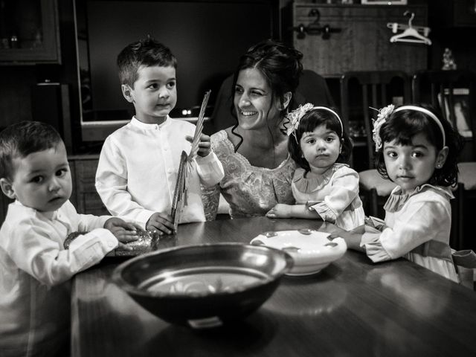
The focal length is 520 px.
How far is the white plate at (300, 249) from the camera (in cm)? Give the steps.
Endpoints: (250, 243), (341, 238)
Real span ≈ 19.3 cm
Span in pixels = √((341 - 250)² + (243 - 238)²) = 91 px
Depth = focal length · real span / span in pixels = 520 · 19.3 / 91 = 110.3 cm
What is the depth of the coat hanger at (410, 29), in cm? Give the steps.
Endpoints: (388, 28), (429, 28)
Real span ≈ 31.8 cm
Span in pixels = 429 - 388 = 41 px
Depth = focal length · real span / span in pixels = 520 · 31.8 / 41 = 403.3 cm
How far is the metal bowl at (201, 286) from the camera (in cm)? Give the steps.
Endpoints: (112, 276), (291, 266)
Real span ≈ 29.9 cm
Span in pixels = √((291 - 112)² + (276 - 266)²) = 179 px
Depth = focal length · real span / span in pixels = 520 · 29.9 / 179 = 86.9 cm
